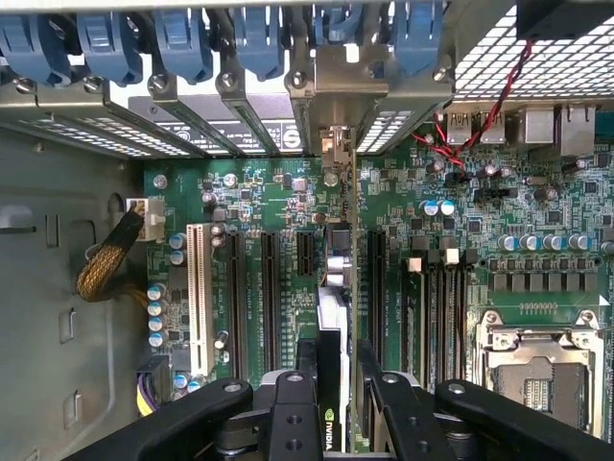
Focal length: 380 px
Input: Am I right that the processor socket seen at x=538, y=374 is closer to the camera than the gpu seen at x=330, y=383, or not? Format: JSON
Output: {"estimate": false}
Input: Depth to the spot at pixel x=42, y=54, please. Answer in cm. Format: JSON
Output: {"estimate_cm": 9.7}
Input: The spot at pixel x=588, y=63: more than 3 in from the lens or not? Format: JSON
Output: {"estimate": true}
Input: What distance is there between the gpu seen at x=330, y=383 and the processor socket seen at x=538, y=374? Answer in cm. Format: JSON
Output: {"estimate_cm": 15.3}
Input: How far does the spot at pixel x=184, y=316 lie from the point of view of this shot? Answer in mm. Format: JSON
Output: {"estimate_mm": 222}
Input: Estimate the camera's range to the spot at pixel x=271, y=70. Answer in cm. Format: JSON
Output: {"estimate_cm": 10.2}
